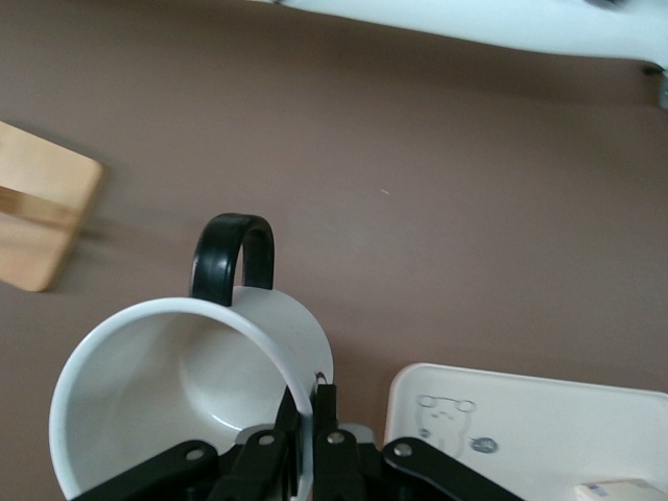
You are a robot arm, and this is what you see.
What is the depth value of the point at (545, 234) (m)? 0.438
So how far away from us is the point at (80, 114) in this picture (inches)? 18.1
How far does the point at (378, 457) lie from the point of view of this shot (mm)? 114
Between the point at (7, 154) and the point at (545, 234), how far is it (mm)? 603
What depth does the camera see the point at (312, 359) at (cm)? 16.4
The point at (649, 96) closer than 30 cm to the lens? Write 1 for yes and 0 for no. 0
